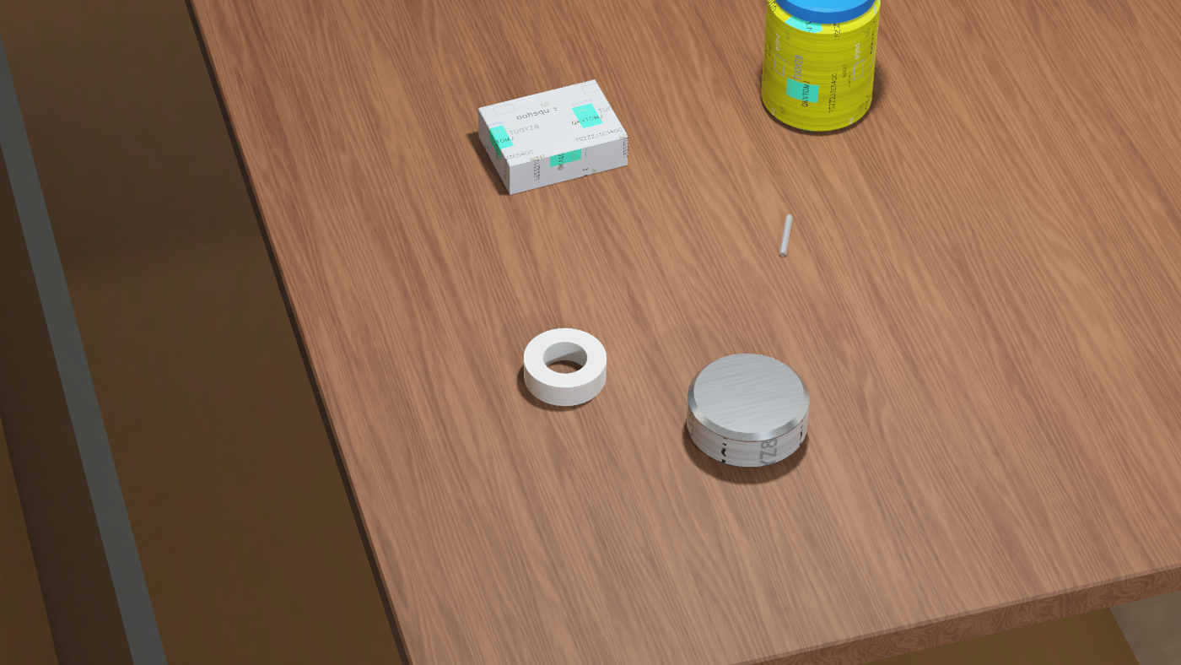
* **spatial distance the can located at (747, 410) to the box located at (552, 137) (m):** 0.32
* **farther from camera (the spot at (189, 606) vs the spot at (801, 111)):** spot at (189, 606)
* **the box located at (552, 137) camera distance (m):** 2.53
* **the can located at (747, 410) distance to camera (m):** 2.33
* **deeper of the spot at (1156, 658) and the spot at (1048, 48):** spot at (1156, 658)
* **lens-to-spot at (541, 354) distance (m):** 2.39
* **the spot at (482, 136) z-depth (m):** 2.57
